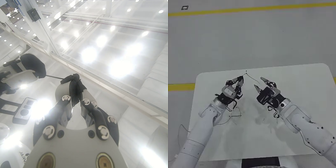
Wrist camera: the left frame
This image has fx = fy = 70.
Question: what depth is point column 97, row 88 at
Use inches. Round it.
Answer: 184 in

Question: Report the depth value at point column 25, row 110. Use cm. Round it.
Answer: 18 cm

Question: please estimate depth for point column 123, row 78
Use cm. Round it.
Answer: 420 cm

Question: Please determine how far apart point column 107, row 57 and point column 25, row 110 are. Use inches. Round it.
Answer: 193 in

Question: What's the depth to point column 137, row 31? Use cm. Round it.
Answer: 447 cm

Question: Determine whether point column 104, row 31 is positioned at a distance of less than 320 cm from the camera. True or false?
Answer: False

